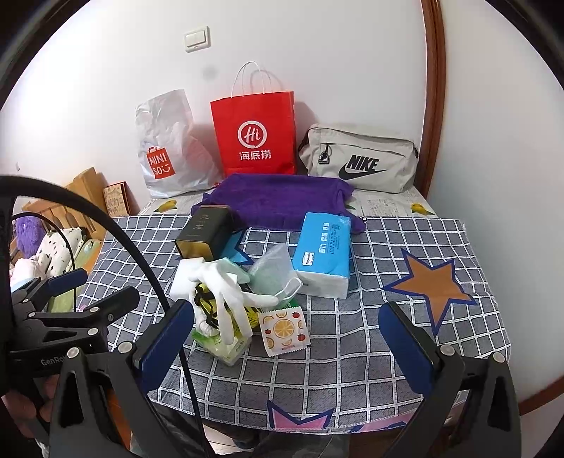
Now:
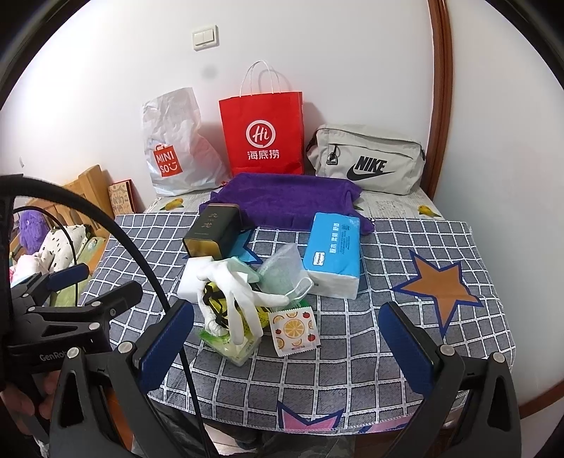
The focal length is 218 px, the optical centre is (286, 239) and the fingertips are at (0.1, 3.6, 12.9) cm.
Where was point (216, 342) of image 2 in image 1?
[208, 342]
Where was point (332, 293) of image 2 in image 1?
[322, 293]
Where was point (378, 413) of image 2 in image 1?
[369, 412]
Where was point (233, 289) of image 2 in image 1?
[222, 290]
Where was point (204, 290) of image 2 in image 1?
[195, 291]
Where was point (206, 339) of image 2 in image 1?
[198, 339]
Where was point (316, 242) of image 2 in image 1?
[306, 242]
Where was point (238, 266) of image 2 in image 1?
[228, 267]
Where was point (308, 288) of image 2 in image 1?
[298, 288]
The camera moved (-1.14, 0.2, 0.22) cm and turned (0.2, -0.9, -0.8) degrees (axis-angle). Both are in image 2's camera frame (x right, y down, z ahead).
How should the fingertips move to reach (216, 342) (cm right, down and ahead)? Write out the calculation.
Same point in image 1: (208, 342)
Lens distortion: too large to triangulate
Depth ≈ 26.1 cm
Right of the camera ≈ -9.5 cm
Down from the camera ≈ 14.0 cm
From the fingertips = (right, down, depth) - fingertips = (-9.5, 14.0, 26.1) - (0.1, 3.6, 12.9) = (-9.6, 10.4, 13.2) cm
If I closed now, would that point be between the fingertips? no
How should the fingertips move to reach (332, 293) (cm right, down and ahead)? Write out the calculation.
Same point in image 1: (322, 293)
Lens distortion: small
Without the rotation = (322, 293) rotated by (-0.2, 0.9, 0.8) degrees = (325, 294)
Shift in x = 325 - 332 = -7 px, too small to triangulate
Depth ≈ 32.7 cm
Right of the camera ≈ 7.2 cm
Down from the camera ≈ 8.4 cm
From the fingertips = (right, down, depth) - fingertips = (7.2, 8.4, 32.7) - (0.1, 3.6, 12.9) = (7.1, 4.8, 19.8) cm
If I closed now, would that point be between the fingertips? no
